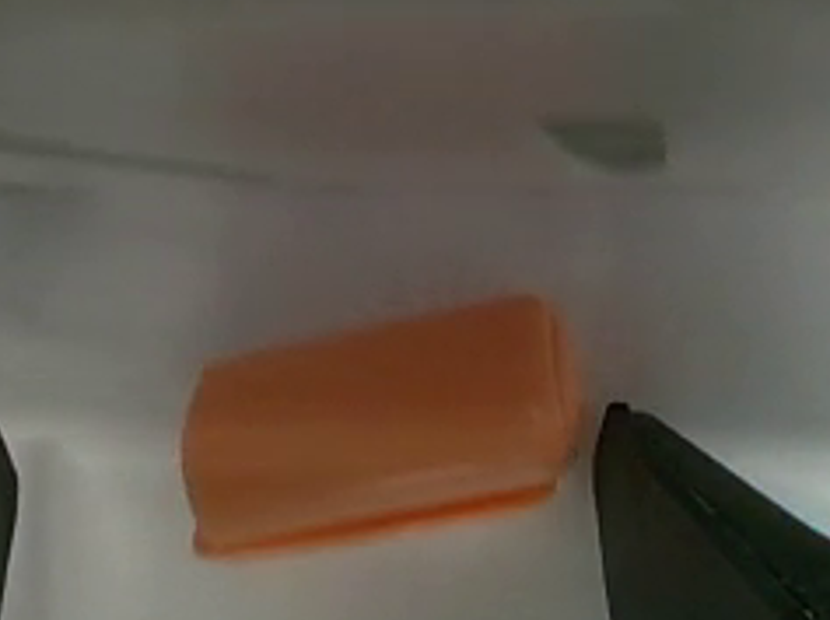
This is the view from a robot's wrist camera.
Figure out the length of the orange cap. It comes to about 1.7 inches.
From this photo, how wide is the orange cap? Just about 0.8 inches.
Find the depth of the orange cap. It's 5.6 inches away.
